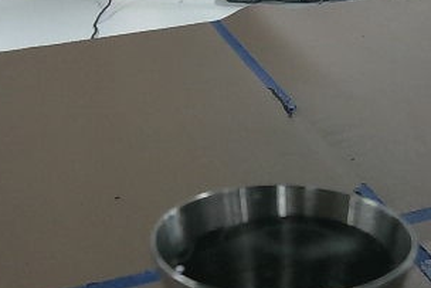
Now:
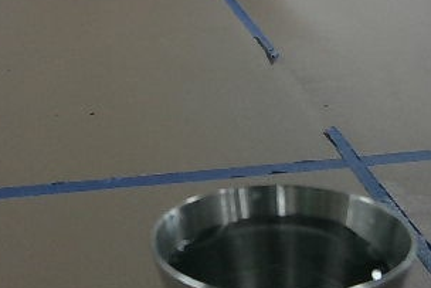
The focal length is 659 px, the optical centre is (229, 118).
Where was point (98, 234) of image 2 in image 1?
out of view
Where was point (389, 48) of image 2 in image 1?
[406, 85]
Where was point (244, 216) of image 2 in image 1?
moved
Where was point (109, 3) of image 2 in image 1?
[118, 67]
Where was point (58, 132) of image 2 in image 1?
[85, 224]
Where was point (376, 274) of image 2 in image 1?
on the gripper
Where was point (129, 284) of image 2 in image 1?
out of view
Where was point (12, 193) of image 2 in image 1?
out of view
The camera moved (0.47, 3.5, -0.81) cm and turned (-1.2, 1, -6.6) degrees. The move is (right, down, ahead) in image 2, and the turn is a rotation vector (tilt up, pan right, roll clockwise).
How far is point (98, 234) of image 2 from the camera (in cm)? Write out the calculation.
In image 1: out of view, so can't triangulate
Estimated depth ≈ 31.1 cm
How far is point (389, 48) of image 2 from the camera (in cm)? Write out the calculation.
In image 1: (406, 85)
Lens distortion: small
Without the rotation = (406, 85) rotated by (1.2, -1, 6.6) degrees = (397, 91)
Shift in y = 91 - 48 = 43 px
Pixels from centre = 91 - 118 = -27 px
Depth = (focal length · move down - pixels from centre · move ahead) / shift = (659 · 3.5 - (-27) · (-0.81)) / 43 = (2306.5 - 21.87) / 43 = 2284.63 / 43 = 53.1 cm
